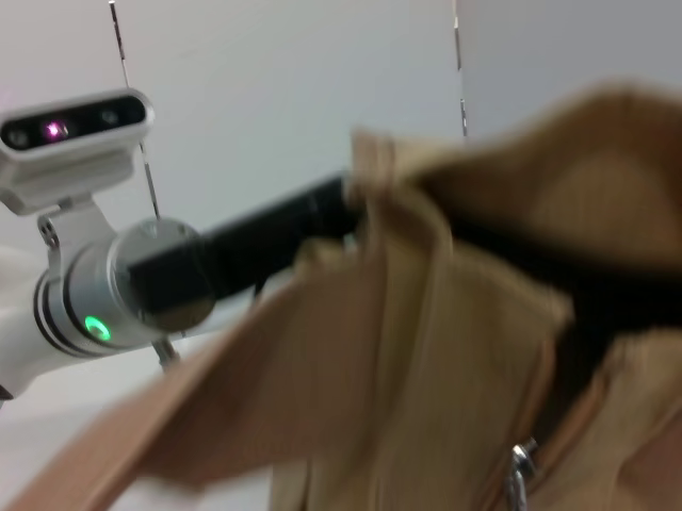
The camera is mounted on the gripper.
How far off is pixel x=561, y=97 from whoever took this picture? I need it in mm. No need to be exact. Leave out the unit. 659
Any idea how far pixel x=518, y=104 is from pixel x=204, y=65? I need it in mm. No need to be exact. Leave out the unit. 355
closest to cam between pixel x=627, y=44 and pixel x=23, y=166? pixel x=23, y=166
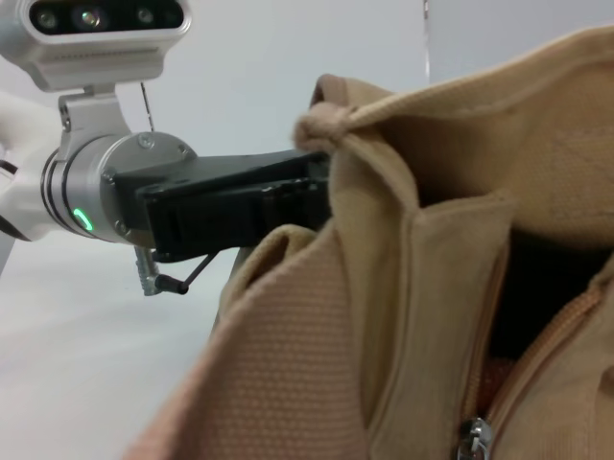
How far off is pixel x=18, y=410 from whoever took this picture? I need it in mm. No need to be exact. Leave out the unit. 467
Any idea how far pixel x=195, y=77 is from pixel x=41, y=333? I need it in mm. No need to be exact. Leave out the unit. 382
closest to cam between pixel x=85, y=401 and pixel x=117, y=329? pixel x=85, y=401
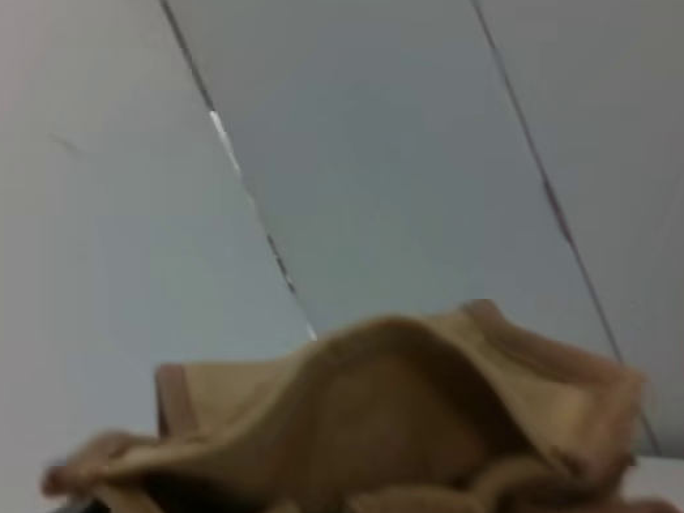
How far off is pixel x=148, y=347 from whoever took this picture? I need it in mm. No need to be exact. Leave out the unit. 805
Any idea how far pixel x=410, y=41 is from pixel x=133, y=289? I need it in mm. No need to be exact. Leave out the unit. 388
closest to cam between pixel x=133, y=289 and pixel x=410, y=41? pixel x=410, y=41
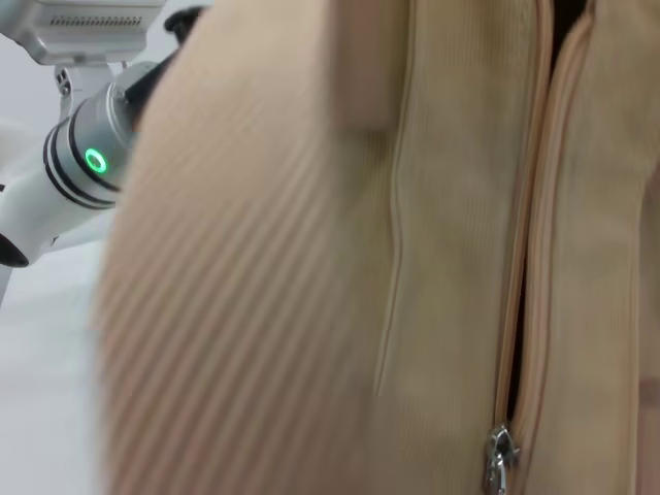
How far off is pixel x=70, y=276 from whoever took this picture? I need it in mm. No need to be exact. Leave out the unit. 706
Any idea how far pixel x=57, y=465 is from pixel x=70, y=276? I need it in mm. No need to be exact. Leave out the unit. 304
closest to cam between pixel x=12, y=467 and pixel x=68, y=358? pixel x=12, y=467
